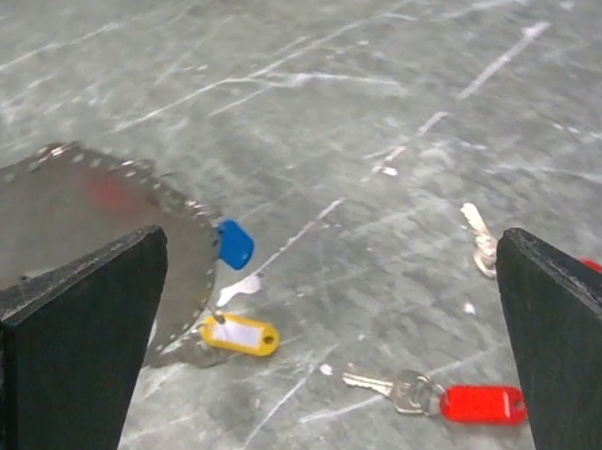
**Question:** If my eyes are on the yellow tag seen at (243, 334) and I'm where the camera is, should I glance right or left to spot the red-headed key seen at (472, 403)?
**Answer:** Right

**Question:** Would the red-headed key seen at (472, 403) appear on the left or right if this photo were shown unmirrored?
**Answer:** Right

